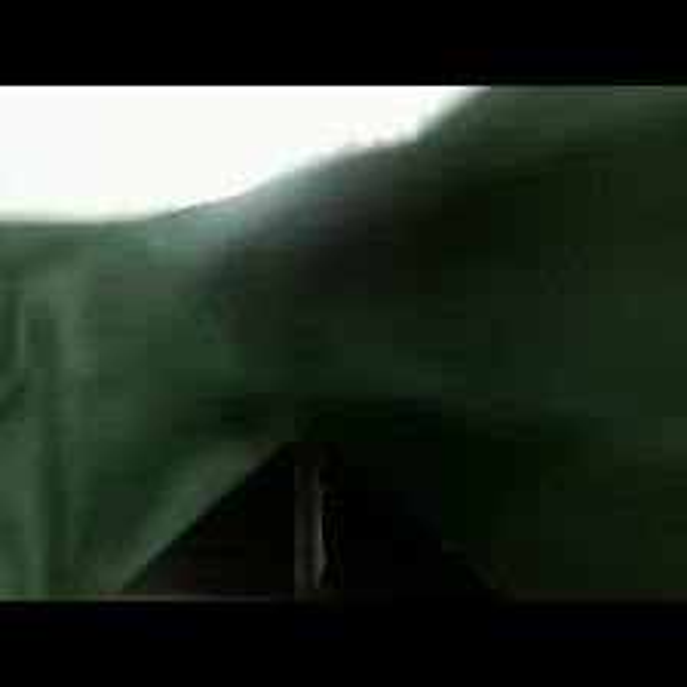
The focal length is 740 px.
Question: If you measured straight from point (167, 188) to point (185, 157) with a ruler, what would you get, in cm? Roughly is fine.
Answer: The distance separating point (167, 188) and point (185, 157) is roughly 1 cm.

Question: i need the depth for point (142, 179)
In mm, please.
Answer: Looking through the camera, point (142, 179) is about 226 mm away.

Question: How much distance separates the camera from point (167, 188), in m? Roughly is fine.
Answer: In camera coordinates, point (167, 188) has a depth of 0.23 m.

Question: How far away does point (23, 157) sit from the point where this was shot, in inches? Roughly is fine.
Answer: Seen from the camera, point (23, 157) lies at a depth of 8 in.

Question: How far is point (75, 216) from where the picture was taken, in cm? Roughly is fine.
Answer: The z-distance from the camera to point (75, 216) is 21 cm.

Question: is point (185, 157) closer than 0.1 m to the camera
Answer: no

